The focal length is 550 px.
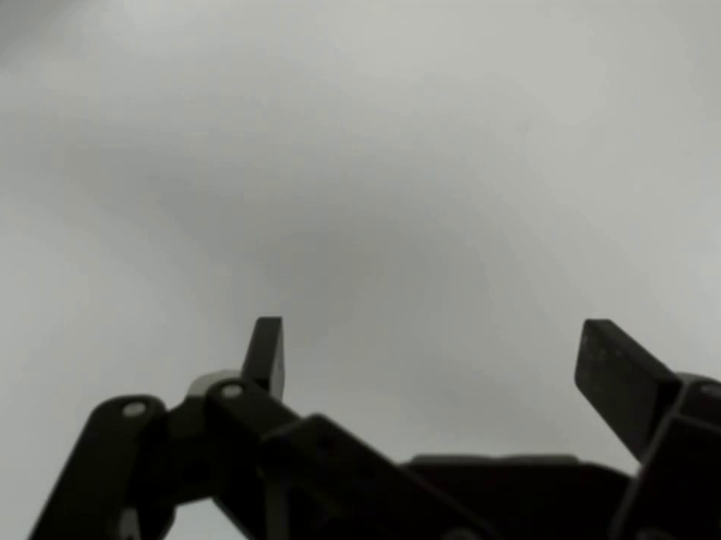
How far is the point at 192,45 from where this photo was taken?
289mm

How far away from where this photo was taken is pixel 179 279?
12.58 inches

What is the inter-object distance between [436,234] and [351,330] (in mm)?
75

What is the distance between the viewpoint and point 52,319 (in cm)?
32.5

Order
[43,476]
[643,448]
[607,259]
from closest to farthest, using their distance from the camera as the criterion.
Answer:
[643,448], [607,259], [43,476]

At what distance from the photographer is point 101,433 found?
98 mm

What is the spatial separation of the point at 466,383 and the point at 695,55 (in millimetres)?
212

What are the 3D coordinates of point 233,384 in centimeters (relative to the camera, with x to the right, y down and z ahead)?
(-2.7, 2.4, 11.5)

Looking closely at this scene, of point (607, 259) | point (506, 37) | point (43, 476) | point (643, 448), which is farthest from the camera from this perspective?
point (43, 476)

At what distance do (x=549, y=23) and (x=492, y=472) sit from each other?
261mm

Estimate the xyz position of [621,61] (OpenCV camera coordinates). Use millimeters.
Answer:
(134, -108, 292)

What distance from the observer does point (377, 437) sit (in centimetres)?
34.3

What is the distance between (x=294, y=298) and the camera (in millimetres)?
322

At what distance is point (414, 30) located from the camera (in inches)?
11.32

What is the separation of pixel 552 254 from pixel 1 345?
0.334 m

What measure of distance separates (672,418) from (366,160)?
225 mm

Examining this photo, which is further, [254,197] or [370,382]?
[370,382]

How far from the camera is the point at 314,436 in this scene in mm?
93

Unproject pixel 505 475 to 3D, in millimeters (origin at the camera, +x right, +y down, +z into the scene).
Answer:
(24, 35, 95)

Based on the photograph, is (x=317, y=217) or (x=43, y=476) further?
(x=43, y=476)

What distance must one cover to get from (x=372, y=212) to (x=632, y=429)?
7.75 inches

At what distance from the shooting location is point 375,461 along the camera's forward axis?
0.289 ft

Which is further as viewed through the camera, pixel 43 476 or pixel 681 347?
pixel 43 476
